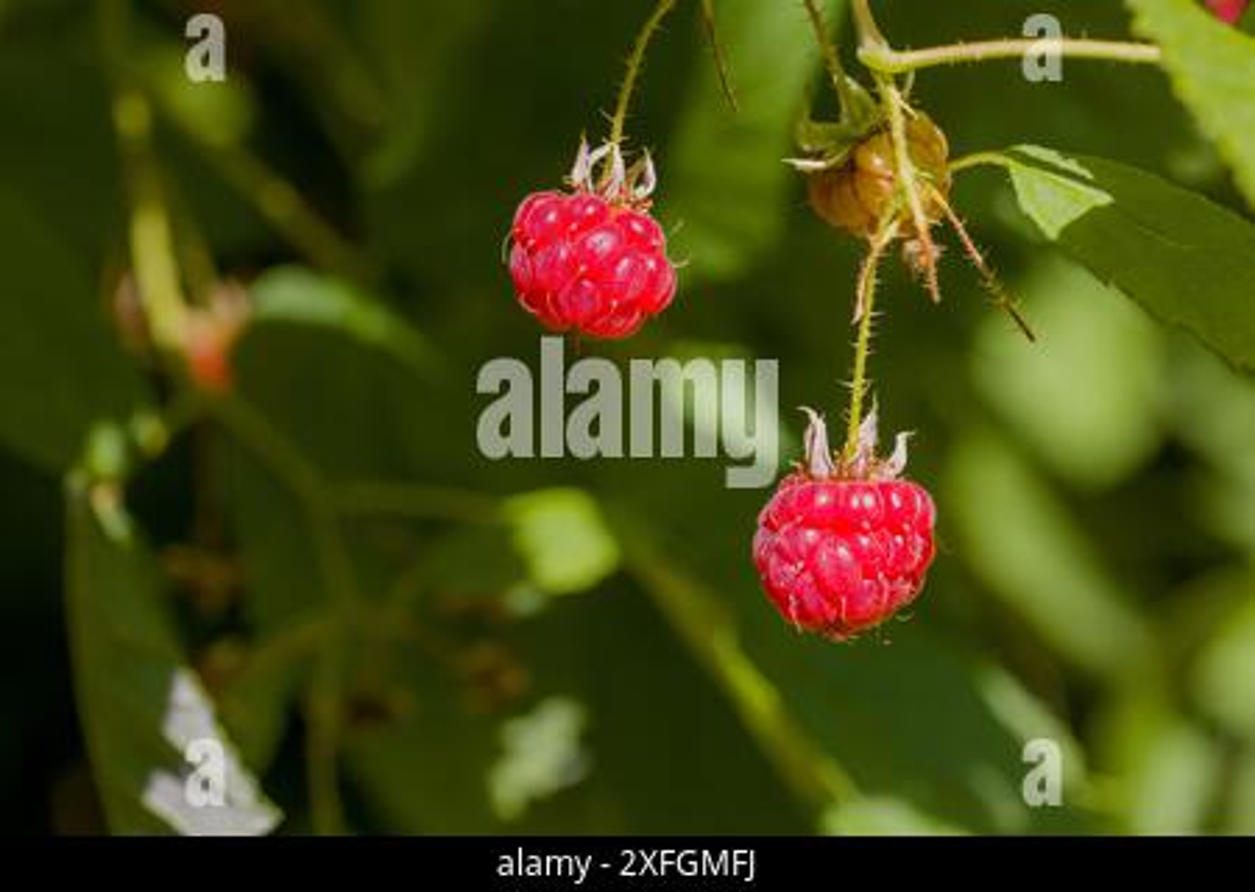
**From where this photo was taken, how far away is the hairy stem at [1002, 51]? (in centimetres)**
The z-distance from the camera to the hairy stem at [1002, 51] is 32.5 cm.

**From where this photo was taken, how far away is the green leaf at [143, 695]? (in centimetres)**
The z-distance from the camera to the green leaf at [143, 695] is 40.4 cm.

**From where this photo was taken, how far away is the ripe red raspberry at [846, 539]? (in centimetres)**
The z-distance from the camera to the ripe red raspberry at [846, 539] is 33.8 cm.

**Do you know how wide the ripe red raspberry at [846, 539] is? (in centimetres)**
The ripe red raspberry at [846, 539] is roughly 1.5 cm across.

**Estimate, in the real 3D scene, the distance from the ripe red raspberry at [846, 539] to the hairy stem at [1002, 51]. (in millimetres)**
Taking depth into account, the ripe red raspberry at [846, 539] and the hairy stem at [1002, 51] are 46 mm apart.

